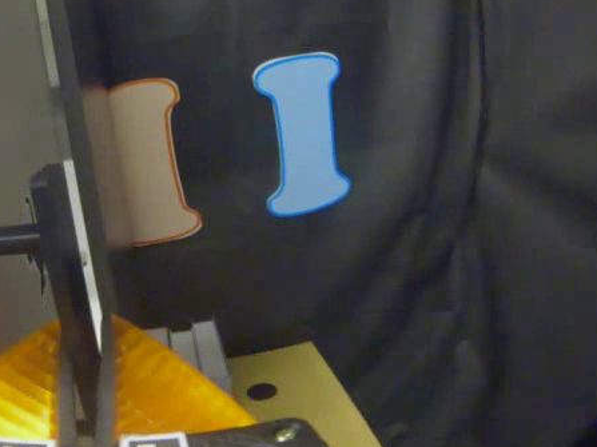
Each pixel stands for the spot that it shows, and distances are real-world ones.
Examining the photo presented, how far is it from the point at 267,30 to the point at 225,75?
0.383ft

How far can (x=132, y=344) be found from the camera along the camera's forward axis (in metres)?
0.12

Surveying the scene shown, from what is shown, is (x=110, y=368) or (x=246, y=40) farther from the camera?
(x=246, y=40)

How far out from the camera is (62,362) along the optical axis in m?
0.10

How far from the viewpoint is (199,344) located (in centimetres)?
59.3

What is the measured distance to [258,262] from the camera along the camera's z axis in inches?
32.66

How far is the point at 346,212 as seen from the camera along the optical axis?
83.7cm

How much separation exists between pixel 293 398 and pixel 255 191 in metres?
0.46

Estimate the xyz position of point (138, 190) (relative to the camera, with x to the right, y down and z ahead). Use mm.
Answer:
(-271, -63, 687)

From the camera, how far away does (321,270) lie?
0.89m

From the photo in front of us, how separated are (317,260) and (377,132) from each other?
296 millimetres

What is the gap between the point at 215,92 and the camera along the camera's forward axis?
0.67 metres

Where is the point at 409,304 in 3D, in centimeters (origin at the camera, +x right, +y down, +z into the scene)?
(29.0, 22.6, 102.5)

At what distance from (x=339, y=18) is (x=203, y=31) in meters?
0.25

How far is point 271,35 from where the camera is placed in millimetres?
659

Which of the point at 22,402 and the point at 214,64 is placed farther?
the point at 214,64

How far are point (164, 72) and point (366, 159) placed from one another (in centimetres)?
40.8

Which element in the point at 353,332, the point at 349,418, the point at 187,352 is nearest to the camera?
the point at 187,352

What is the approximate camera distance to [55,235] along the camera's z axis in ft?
0.31

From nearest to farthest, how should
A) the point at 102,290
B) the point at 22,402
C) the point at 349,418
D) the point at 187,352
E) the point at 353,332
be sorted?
1. the point at 22,402
2. the point at 102,290
3. the point at 187,352
4. the point at 349,418
5. the point at 353,332

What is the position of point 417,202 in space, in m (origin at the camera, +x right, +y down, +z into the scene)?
(0.250, -0.036, 0.869)

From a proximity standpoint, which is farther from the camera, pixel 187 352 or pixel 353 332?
pixel 353 332

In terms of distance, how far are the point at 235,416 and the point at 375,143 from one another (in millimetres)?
746
